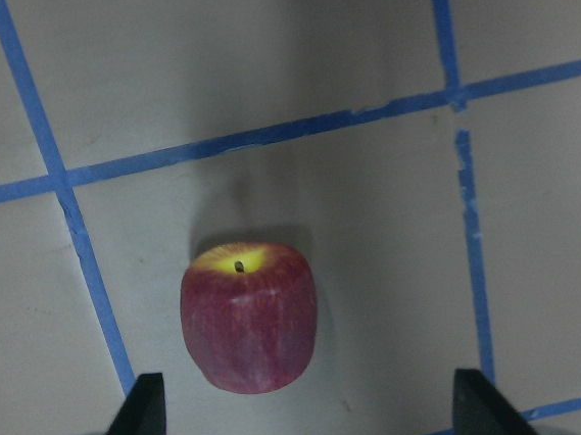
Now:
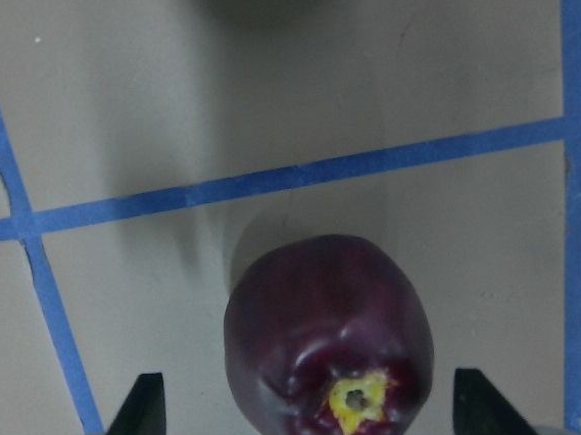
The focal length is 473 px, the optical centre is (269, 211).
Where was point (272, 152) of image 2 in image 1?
out of view
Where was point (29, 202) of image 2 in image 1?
out of view
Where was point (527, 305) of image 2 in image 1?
[69, 330]
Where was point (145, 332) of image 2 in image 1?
out of view
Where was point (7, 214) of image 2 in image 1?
out of view
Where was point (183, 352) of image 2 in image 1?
out of view
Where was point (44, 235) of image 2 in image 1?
out of view
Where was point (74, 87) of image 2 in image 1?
out of view
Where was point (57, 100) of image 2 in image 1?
out of view
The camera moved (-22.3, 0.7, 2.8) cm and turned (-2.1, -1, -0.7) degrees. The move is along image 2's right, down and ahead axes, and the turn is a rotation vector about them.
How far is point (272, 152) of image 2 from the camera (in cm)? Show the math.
Same point in image 1: out of view, so can't triangulate
Estimated depth: about 19.5 cm
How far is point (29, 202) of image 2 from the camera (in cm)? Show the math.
Same point in image 1: out of view, so can't triangulate
Estimated depth: about 19.3 cm
